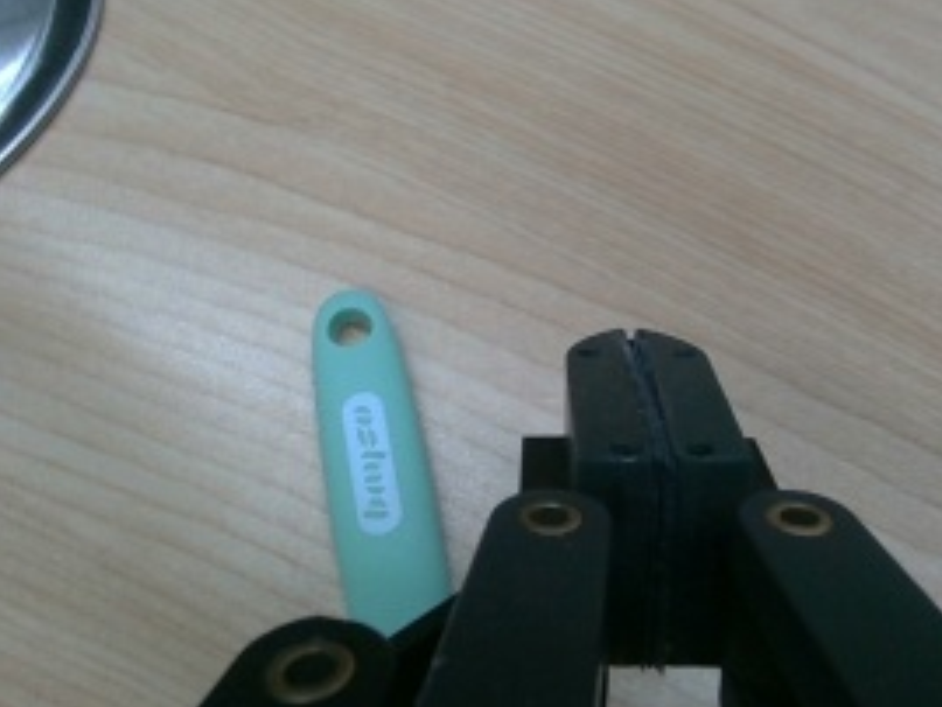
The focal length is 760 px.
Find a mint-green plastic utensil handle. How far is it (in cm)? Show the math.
Location: (372, 460)
Edge pixels: (323, 470), (424, 453)
Size in the image = √((424 - 323)² + (470 - 453)²) = 102 px
True size ≈ 1.7 cm
Distance from the camera = focal length · true size / size in the image = 760 · 1.7 / 102 = 12.7 cm
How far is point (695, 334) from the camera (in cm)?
15.1
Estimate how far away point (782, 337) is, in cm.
15.1
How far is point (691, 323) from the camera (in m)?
0.151
